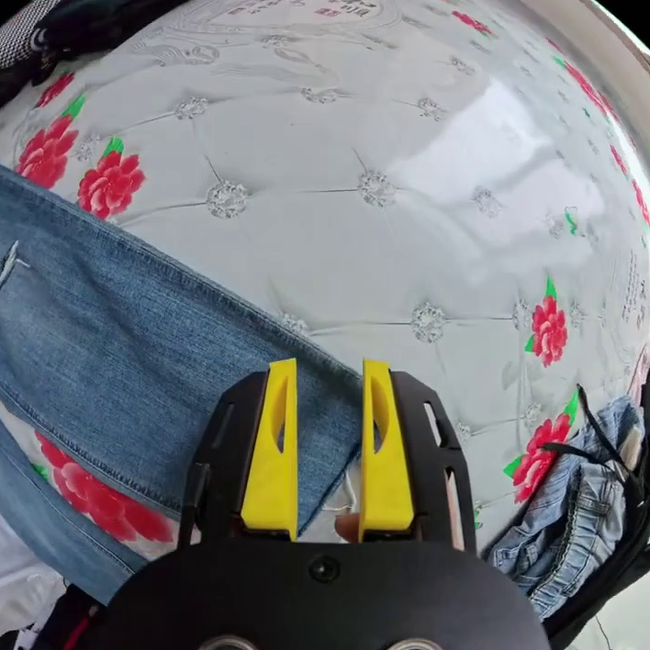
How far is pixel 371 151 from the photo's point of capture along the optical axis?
0.928 ft

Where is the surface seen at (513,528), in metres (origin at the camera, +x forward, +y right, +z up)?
(0.320, 0.386, -0.377)

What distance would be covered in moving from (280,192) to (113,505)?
1.577ft

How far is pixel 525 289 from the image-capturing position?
1.042 ft

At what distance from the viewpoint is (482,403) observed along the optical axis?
0.31 meters

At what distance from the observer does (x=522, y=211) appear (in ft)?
1.04

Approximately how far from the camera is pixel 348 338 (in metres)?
0.28

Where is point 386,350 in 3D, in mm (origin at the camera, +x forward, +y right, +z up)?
(287, 69, -27)

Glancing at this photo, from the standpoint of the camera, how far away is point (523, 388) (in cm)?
32.2

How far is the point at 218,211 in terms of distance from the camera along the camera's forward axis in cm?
26.0

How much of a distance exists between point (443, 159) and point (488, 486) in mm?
497

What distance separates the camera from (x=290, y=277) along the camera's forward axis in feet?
0.89

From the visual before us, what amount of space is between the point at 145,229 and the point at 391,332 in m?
0.31

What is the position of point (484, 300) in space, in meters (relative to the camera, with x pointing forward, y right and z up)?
(0.306, 0.209, 0.038)

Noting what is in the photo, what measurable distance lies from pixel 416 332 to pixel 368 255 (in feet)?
0.34

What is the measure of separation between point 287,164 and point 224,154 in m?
0.08

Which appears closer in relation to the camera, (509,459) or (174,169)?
(174,169)

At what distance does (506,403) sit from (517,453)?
0.365 ft

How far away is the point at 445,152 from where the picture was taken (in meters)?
0.30
